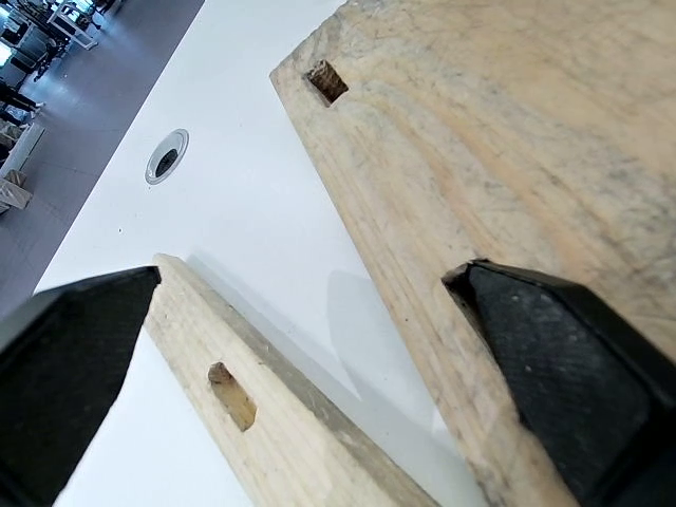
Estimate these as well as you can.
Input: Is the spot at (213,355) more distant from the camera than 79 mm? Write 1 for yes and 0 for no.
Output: 1
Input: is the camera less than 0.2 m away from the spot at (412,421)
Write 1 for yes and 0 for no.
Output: 1
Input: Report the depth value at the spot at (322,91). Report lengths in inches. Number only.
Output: 5.7
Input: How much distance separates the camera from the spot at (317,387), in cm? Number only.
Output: 12.0
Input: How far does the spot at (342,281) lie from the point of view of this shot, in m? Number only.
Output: 0.133
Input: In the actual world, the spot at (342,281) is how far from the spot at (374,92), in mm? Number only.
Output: 76
